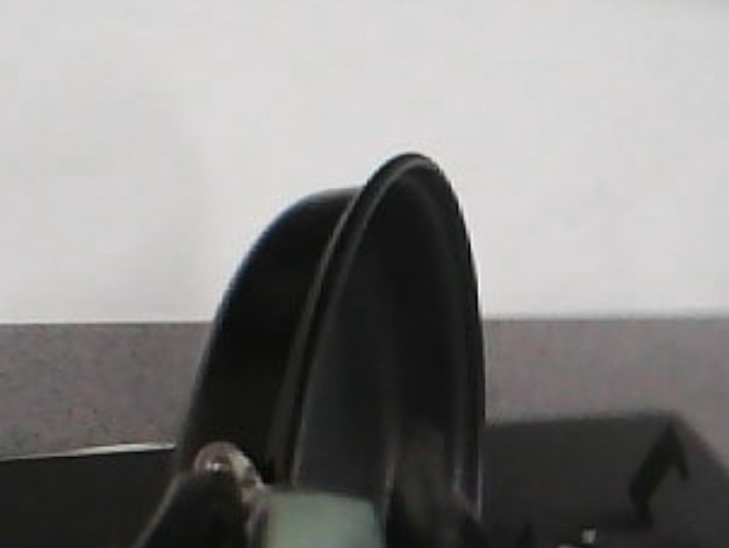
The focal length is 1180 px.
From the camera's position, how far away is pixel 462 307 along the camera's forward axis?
1.021ft

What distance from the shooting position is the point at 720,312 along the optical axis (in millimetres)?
898

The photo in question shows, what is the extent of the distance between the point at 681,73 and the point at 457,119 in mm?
154

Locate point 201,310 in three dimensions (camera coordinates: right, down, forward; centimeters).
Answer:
(-9.3, 2.1, 67.1)

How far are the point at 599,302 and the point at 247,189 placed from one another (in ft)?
1.008

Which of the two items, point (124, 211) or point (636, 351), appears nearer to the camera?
point (124, 211)

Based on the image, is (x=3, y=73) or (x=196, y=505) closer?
(x=196, y=505)

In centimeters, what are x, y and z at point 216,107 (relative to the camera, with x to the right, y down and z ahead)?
(-7.4, -8.3, 58.9)

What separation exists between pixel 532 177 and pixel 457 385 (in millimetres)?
421

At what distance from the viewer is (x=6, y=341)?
0.609m

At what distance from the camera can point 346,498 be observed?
0.371 feet

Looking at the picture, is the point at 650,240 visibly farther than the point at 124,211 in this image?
Yes

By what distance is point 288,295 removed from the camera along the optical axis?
0.191m

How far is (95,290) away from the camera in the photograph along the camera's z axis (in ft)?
2.067

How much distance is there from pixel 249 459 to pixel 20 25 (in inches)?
15.37

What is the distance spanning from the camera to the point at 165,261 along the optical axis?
639 mm

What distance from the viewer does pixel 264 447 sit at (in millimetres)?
175

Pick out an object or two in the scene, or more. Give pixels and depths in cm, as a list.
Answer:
- black frying pan (389, 339): 29.3 cm
